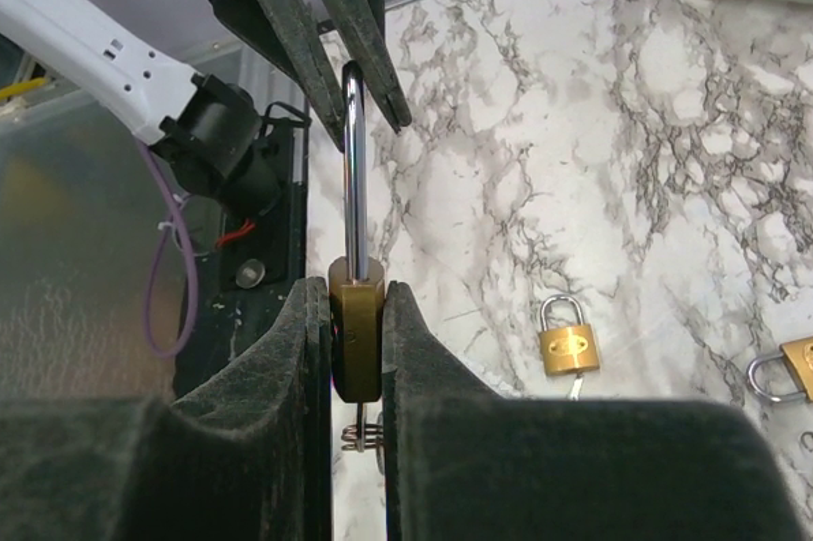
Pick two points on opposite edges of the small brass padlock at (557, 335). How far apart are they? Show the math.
True size ≈ 3.5 cm
Endpoints: (540, 339), (589, 329)
Size in the image = √((589 − 540)² + (339 − 329)²) = 50 px
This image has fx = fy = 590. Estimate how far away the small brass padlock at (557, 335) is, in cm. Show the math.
Depth = focal length × true size / size in the image = 590 × 3.5 / 50 = 41.3 cm
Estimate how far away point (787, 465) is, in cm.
34.4
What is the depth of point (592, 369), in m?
0.407
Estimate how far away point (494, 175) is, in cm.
52.2
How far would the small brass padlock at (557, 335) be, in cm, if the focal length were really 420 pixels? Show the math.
Depth = focal length × true size / size in the image = 420 × 3.5 / 50 = 29.4 cm
